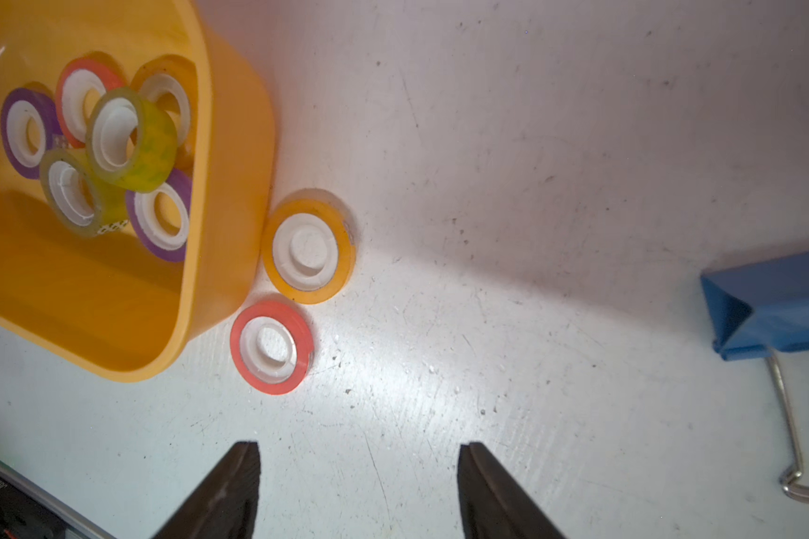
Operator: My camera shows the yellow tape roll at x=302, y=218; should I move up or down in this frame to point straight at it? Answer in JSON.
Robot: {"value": "up"}
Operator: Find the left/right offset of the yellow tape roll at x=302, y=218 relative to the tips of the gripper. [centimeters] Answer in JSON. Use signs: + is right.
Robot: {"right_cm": -3.7}
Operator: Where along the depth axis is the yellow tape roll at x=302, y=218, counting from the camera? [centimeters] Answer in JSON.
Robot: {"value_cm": 17.1}
